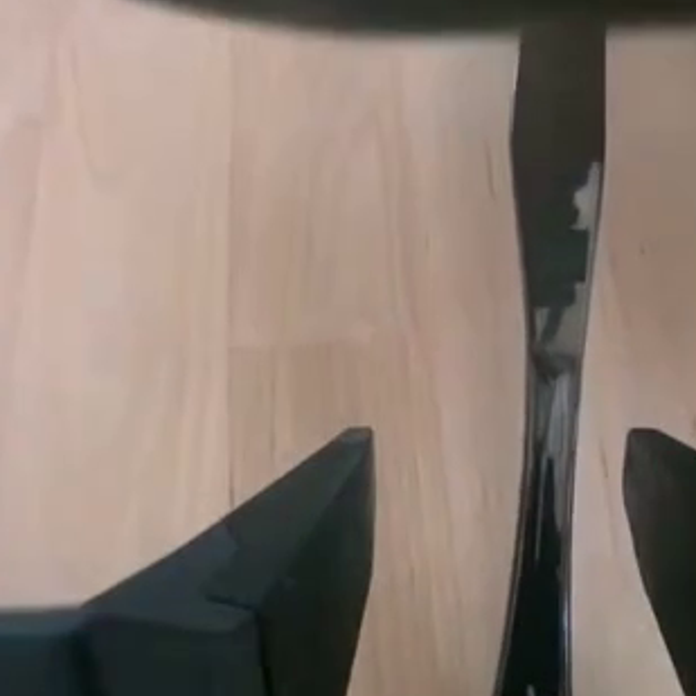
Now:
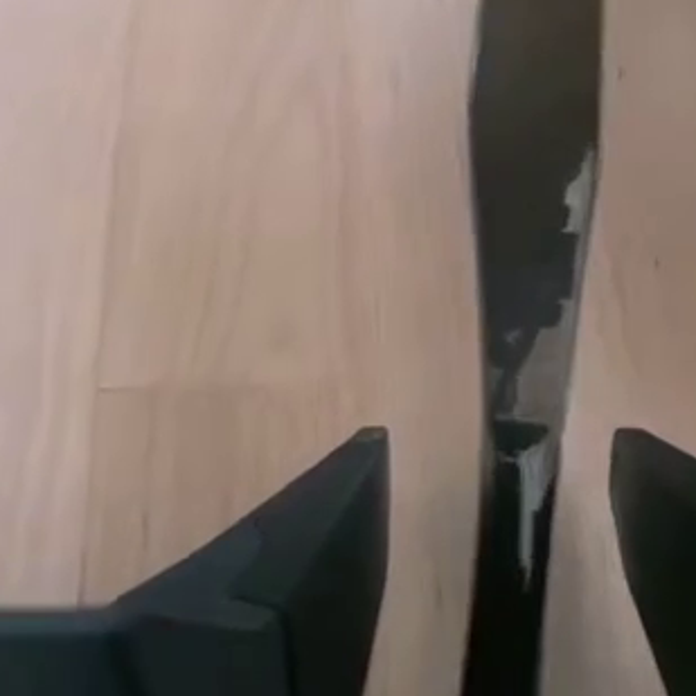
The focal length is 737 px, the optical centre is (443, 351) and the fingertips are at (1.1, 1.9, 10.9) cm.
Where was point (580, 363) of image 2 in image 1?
[590, 331]
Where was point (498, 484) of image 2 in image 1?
[538, 404]
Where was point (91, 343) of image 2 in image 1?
[222, 316]
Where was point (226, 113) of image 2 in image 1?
[310, 142]
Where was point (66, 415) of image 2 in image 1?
[208, 368]
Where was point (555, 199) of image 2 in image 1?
[567, 202]
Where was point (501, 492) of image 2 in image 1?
[540, 412]
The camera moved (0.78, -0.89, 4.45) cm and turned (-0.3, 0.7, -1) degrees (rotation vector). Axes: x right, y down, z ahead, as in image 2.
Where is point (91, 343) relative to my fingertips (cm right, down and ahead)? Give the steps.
Same point in image 1: (222, 316)
Lens distortion: small
Corrected for the turn = (222, 316) rotated by (0.3, -0.7, 1) degrees = (213, 308)
Parallax in x = 213 − 91 = 122 px
Pixels from centre = 213 − 443 = -230 px
Depth = (focal length × move right − pixels from centre × move ahead) ÷ parallax = (737 × 0.78 − (-230) × 4.45) ÷ 122 = (574.86 − (-1023.5)) ÷ 122 = 1598.36 ÷ 122 = 13.1 cm
Right of the camera = (x − centre x) × depth ÷ focal length = (91 − 443) × 13.1 ÷ 737 = -6.3 cm
Down from the camera = (y − centre y) × depth ÷ focal length = (343 − 351) × 13.1 ÷ 737 = -0.1 cm
From the fingertips = (right, down, depth) − fingertips = (-6.3, -0.1, 13.1) − (1.1, 1.9, 10.9) = (-7.4, -2.0, 2.2) cm
Between the fingers? no
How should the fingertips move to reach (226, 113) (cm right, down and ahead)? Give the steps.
Same point in image 1: (310, 142)
Lens distortion: small
Corrected for the turn = (310, 142) rotated by (0.3, -0.7, 1) degrees = (304, 135)
Parallax in x = 304 − 226 = 78 px
Pixels from centre = 304 − 443 = -139 px
Depth = (focal length × move right − pixels from centre × move ahead) ÷ parallax = (737 × 0.78 − (-139) × 4.45) ÷ 78 = (574.86 − (-618.55)) ÷ 78 = 1193.41 ÷ 78 = 15.3 cm
Right of the camera = (x − centre x) × depth ÷ focal length = (226 − 443) × 15.3 ÷ 737 = -4.5 cm
Down from the camera = (y − centre y) × depth ÷ focal length = (113 − 351) × 15.3 ÷ 737 = -4.9 cm
From the fingertips = (right, down, depth) − fingertips = (-4.5, -4.9, 15.3) − (1.1, 1.9, 10.9) = (-5.6, -6.8, 4.4) cm
Between the fingers? no
